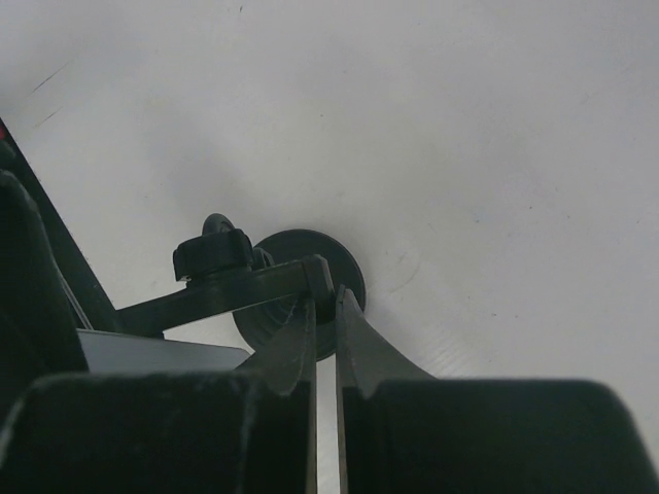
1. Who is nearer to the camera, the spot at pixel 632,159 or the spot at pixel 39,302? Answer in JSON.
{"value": "spot at pixel 39,302"}
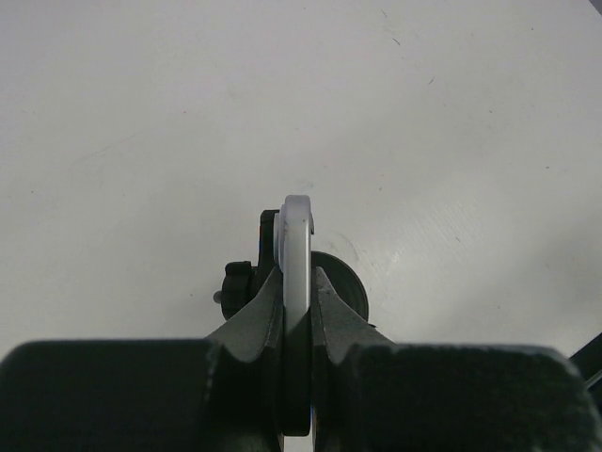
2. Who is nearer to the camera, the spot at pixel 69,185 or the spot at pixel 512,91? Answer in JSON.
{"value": "spot at pixel 69,185"}
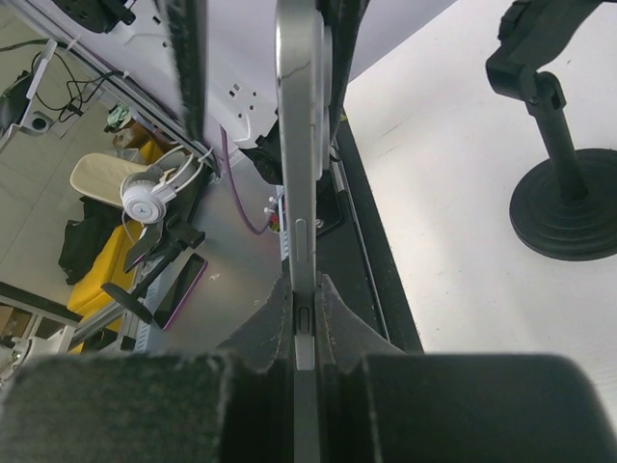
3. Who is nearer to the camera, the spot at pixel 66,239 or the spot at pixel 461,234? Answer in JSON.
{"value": "spot at pixel 461,234"}
